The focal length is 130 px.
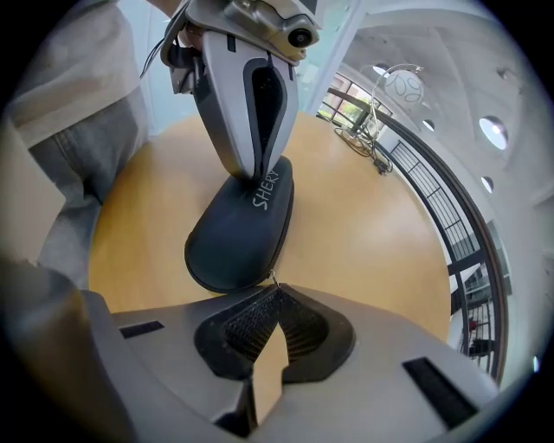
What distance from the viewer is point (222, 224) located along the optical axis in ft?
0.269

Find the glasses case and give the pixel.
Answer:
(238,234)

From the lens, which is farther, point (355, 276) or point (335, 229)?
point (335, 229)

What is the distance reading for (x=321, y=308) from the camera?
0.064m

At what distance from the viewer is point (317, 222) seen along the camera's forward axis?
175 mm

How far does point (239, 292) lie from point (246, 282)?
12 millimetres

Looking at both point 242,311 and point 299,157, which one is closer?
point 242,311

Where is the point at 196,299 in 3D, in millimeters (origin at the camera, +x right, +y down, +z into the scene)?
(-72, 69, 94)

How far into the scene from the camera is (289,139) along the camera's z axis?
291 millimetres

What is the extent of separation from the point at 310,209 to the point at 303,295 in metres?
0.123

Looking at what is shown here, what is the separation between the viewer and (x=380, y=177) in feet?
1.165

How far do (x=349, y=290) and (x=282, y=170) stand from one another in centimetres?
15.7

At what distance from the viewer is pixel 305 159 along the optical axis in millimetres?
258

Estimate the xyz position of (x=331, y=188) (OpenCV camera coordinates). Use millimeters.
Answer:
(99, -63, 230)

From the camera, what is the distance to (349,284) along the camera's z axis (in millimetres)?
140

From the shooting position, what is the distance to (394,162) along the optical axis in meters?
0.707

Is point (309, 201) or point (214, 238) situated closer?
point (214, 238)

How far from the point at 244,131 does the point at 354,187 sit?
266mm
